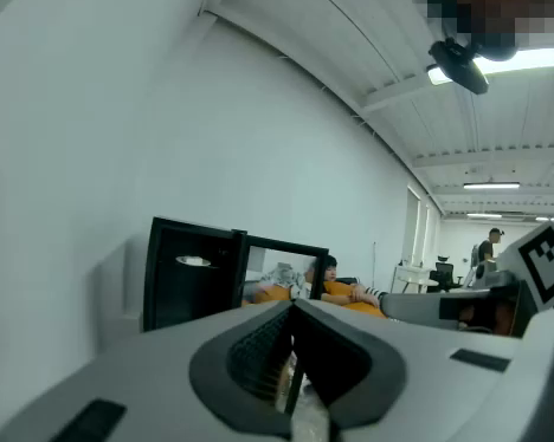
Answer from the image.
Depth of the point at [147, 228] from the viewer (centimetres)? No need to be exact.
100 centimetres.
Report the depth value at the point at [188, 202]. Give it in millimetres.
1116 millimetres.
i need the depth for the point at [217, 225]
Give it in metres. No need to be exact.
1.20 metres.
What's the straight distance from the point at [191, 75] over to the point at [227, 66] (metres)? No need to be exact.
0.31 metres.
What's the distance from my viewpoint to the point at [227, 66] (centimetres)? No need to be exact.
115 centimetres.
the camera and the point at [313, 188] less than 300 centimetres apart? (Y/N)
Y.
